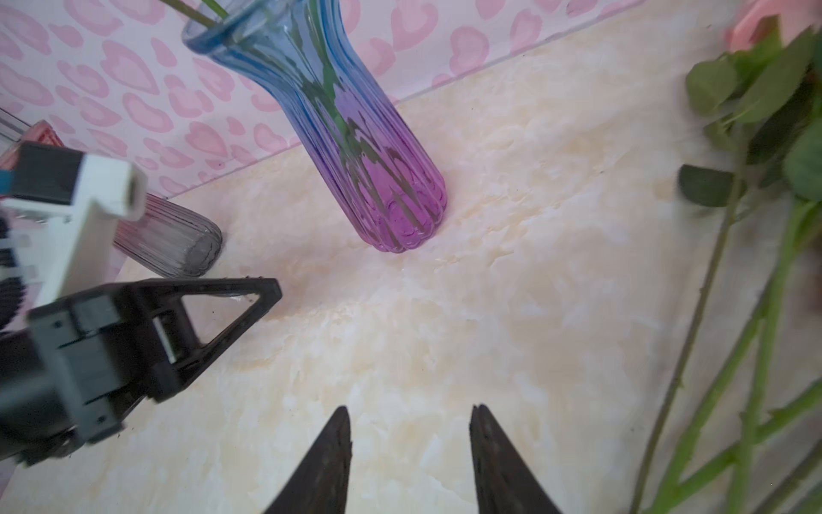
- To get the tool pointing straight at the thin stem located at <740, 482>, which way do I go and by how much?
1. left 16.1 cm, down 6.4 cm
2. right 16.1 cm, down 6.4 cm
3. left 16.1 cm, up 6.4 cm
4. right 16.1 cm, up 6.4 cm
- 2
- What distance along the pointing axis separates the jaws from the thin stem located at <740, 482>?
1. 1.4 cm
2. 2.6 cm
- 1
